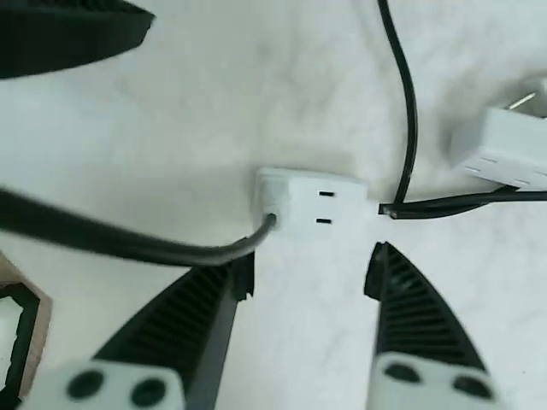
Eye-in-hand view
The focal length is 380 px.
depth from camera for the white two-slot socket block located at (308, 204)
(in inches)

7.2 in

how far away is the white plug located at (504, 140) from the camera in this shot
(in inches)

6.0 in

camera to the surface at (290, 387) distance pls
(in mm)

200 mm

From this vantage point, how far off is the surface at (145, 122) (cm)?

17.7 cm

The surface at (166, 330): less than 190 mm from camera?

Yes

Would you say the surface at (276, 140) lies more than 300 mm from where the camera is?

No

